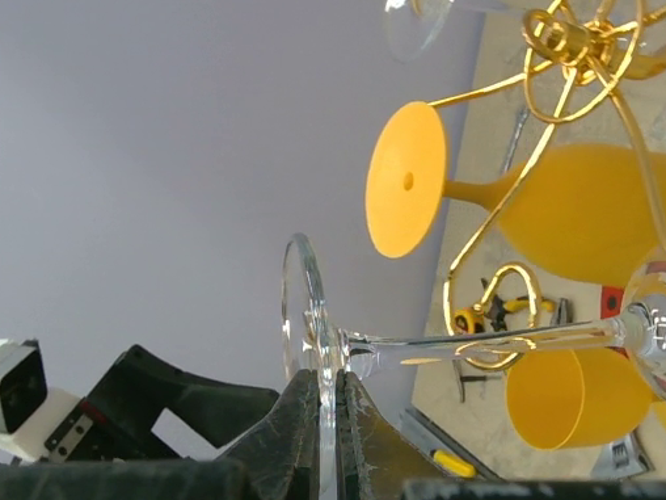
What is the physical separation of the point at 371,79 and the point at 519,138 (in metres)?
0.225

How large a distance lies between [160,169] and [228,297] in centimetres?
19.4

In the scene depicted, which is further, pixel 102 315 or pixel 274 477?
pixel 102 315

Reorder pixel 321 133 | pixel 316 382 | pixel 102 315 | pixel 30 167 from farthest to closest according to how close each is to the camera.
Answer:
pixel 321 133
pixel 102 315
pixel 30 167
pixel 316 382

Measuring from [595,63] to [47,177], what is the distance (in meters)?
0.665

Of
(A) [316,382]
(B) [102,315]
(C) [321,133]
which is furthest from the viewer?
(C) [321,133]

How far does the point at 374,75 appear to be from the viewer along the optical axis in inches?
32.32

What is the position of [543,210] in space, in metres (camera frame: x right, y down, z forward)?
(0.108, -0.020, 0.294)

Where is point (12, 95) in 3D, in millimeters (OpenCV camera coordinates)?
(-378, -182, 681)

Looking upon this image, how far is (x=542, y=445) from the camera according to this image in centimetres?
41.8

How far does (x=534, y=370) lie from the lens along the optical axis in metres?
0.450

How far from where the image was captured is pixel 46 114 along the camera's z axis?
69.5cm

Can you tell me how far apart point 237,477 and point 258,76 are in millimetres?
779

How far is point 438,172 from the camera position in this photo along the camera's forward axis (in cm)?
25.9

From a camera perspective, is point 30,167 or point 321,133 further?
point 321,133

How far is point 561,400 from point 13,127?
66.8 cm

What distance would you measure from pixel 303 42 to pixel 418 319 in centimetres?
44.4

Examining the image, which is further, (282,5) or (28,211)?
(282,5)

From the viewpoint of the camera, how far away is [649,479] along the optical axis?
50.4 centimetres

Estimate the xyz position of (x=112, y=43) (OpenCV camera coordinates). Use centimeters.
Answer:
(-26.9, -25.0, 70.7)

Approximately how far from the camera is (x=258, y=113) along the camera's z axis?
0.776 metres

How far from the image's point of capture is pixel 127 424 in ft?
1.274

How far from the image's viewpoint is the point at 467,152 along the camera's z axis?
2.793ft
